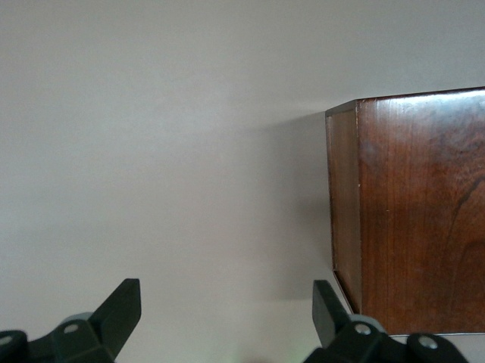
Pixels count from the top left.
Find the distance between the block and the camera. around 38.1 cm
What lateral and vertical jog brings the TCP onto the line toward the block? 22.1 cm to the right, then 8.4 cm up
